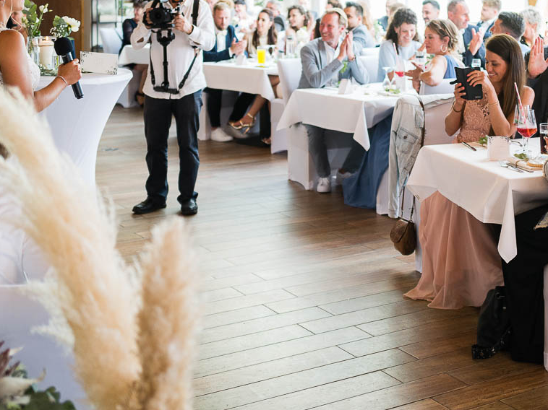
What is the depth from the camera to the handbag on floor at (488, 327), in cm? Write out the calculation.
Edge pixels: (501, 286), (486, 358)
Physical size parallel to the image plane ≈ 30.0 cm
Size in the image = sqrt((501 - 486)^2 + (358 - 286)^2) = 74 px
Focal length ≈ 990 px
Distance from the camera = focal length * physical size / size in the image = 990 * 30.0 / 74 = 401.4 cm
